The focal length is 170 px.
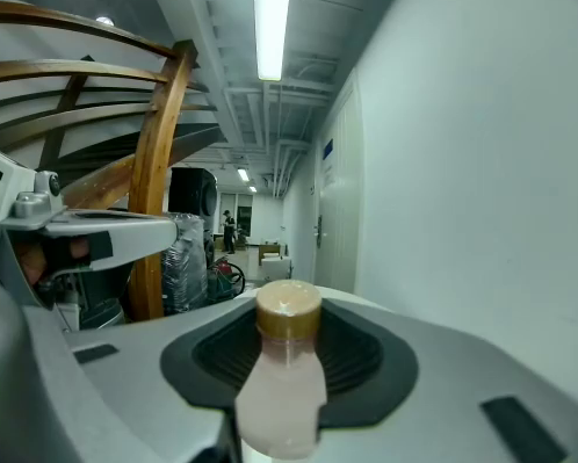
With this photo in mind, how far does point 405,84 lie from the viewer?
0.417 m

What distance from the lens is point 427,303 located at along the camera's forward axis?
41.1 centimetres

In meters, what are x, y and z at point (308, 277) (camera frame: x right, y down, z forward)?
(0.212, 0.520, 1.938)

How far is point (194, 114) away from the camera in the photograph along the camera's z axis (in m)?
2.130

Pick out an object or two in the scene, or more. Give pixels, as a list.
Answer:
- small bottle (283,391)

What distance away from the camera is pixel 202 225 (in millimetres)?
1444

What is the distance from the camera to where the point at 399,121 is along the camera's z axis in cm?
49.2

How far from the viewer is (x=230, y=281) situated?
1.851 metres

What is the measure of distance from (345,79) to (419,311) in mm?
1344

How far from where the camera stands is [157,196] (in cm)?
74.3

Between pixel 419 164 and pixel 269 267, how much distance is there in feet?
10.629

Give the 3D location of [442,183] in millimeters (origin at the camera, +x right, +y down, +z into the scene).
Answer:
(404, -116, 361)

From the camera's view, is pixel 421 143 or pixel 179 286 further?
pixel 179 286

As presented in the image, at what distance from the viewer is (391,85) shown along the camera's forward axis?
488 mm

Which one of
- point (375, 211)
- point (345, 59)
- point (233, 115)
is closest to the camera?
point (375, 211)

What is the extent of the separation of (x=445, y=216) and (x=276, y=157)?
2480 millimetres

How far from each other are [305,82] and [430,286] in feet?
4.814

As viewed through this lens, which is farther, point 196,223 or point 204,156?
point 204,156
